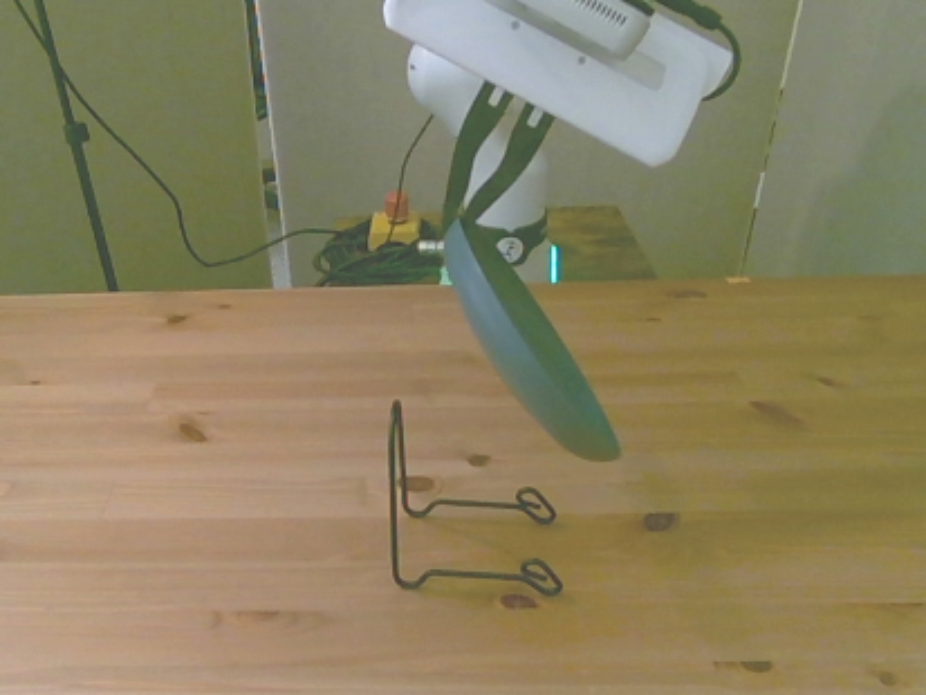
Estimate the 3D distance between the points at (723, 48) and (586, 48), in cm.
8.1
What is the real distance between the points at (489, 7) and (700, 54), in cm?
12.6
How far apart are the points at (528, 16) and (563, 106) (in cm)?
5.7
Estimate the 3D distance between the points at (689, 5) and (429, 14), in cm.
15.3
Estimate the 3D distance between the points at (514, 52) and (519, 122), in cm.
4.1
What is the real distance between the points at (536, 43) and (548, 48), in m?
0.007
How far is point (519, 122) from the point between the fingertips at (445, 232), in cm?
8.4
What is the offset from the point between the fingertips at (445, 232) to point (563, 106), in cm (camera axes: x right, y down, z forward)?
6.8, -6.9, -4.8
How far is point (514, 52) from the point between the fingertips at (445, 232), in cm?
11.9
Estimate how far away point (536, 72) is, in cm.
52.5
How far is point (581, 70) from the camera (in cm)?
52.1
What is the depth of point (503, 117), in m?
0.54
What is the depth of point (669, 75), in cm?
51.5
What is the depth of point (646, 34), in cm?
51.0
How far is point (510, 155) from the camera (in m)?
0.55
